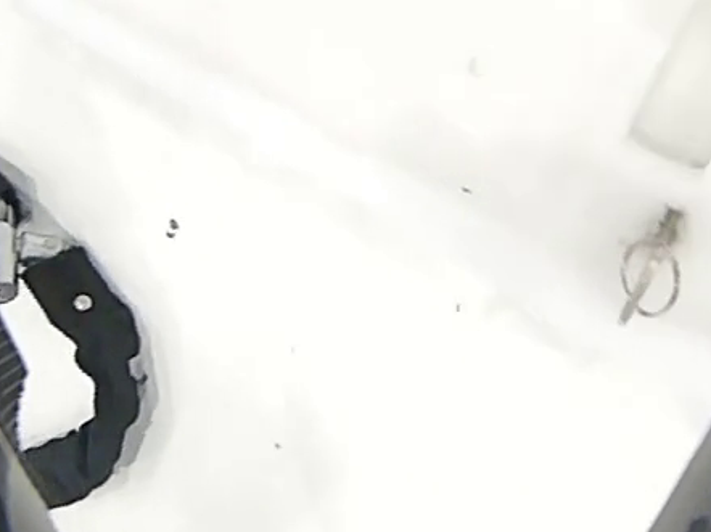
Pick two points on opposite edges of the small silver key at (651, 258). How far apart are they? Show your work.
Actual span ~ 2.8 cm
Edges: (647, 317), (654, 219)
Span in pixels = sqrt((654 - 647)**2 + (317 - 219)**2) = 98 px
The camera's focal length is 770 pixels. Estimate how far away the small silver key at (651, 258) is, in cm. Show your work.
Depth = focal length * actual span / span in pixels = 770 * 2.8 / 98 = 22.0 cm
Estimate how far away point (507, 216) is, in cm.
23.2
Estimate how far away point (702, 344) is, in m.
0.246
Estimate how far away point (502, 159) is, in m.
0.231
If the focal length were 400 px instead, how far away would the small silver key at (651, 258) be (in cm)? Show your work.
Depth = focal length * actual span / span in pixels = 400 * 2.8 / 98 = 11.4 cm
